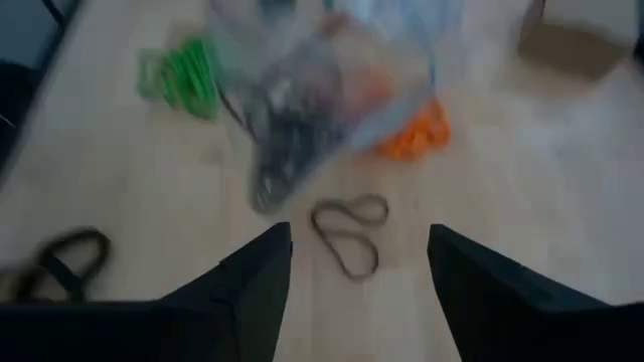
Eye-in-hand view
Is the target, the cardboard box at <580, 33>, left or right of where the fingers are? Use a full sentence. To bring the tool in line with the cardboard box at <580, 33>, nudge it right.
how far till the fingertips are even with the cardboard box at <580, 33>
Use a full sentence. Along where the gripper points, the separation between its tips and the cardboard box at <580, 33> is 12.1 in.
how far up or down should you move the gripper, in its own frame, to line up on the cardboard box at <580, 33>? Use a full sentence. In the gripper's frame, the cardboard box at <580, 33>'s up/down displacement from the approach line is 3.3 in up.
